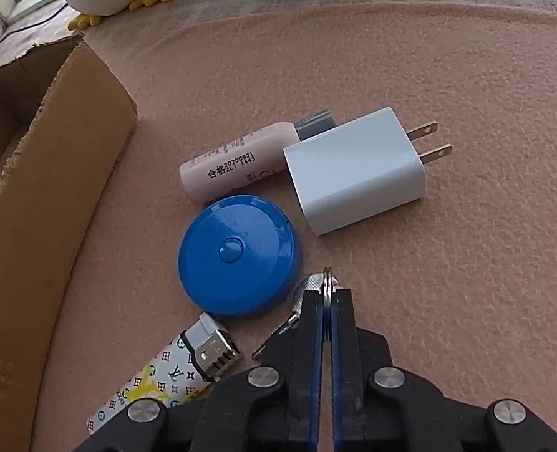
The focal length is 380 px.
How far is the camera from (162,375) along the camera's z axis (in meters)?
0.138

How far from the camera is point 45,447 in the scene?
15.1 cm

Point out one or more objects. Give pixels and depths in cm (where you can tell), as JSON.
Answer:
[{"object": "patterned lighter", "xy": [169, 376], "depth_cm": 13.7}, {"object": "pink tube", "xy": [237, 168], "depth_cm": 16.1}, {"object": "white plug adapter", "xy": [356, 174], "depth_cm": 13.5}, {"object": "round blue disc", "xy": [237, 255], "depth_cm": 14.6}, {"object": "ring", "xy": [315, 289]}]

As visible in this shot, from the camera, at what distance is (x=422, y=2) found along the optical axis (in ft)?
0.627

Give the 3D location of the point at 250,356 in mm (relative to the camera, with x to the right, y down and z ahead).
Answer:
(-12, 50, 142)

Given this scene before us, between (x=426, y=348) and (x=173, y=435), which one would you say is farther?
(x=426, y=348)

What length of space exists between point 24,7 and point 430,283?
0.702 meters

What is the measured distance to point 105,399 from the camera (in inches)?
6.03

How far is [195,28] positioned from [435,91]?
0.583ft

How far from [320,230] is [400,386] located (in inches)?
3.13

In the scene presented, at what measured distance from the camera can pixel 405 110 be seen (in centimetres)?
16.7

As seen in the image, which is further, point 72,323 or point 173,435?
point 72,323

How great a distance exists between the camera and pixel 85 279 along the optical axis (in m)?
0.184

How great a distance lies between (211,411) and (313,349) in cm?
3.2

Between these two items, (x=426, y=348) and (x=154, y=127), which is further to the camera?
(x=154, y=127)

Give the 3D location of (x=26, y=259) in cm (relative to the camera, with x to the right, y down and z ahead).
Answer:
(-11.9, 1.7, 15.2)

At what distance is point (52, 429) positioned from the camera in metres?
0.155

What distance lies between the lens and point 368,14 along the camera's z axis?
203 millimetres
